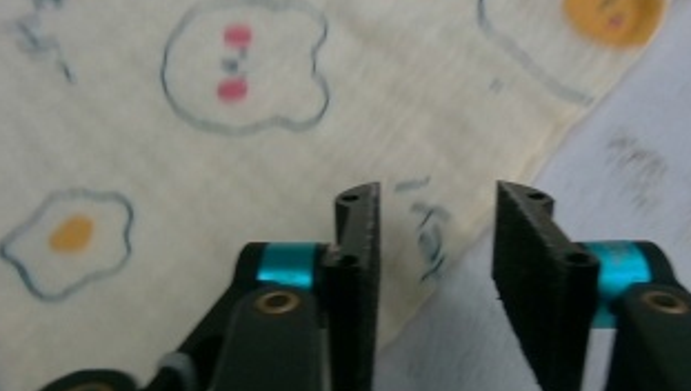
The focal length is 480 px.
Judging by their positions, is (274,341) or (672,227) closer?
(274,341)

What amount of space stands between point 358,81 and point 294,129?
0.026 m

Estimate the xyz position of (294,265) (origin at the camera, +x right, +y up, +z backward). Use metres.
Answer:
(-0.008, -0.011, -0.079)

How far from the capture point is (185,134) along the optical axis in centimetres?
13.6

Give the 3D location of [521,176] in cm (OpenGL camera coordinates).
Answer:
(4.9, 0.5, -13.0)

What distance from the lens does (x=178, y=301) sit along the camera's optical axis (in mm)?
114

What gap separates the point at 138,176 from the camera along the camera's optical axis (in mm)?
130

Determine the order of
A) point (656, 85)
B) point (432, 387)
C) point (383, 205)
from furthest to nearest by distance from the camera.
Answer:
point (656, 85) > point (383, 205) > point (432, 387)

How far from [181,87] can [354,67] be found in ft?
0.167

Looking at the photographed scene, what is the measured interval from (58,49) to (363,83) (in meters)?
0.091

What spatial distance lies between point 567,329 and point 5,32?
0.174 m

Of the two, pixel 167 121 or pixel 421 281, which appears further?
pixel 167 121

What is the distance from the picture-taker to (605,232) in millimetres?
122

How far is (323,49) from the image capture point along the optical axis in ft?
0.500

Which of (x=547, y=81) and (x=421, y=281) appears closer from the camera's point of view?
(x=421, y=281)

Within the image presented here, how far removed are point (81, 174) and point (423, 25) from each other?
0.360 ft

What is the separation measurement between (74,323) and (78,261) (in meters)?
0.015

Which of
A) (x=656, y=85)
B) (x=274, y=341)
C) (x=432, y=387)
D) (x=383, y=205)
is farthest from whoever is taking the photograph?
(x=656, y=85)

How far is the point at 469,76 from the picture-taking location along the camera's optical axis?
147 mm

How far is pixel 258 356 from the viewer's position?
0.058 meters

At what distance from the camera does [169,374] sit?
0.063m

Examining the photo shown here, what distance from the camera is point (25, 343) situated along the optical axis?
0.360 ft

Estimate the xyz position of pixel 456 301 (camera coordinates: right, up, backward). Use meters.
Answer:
(0.027, -0.025, -0.113)
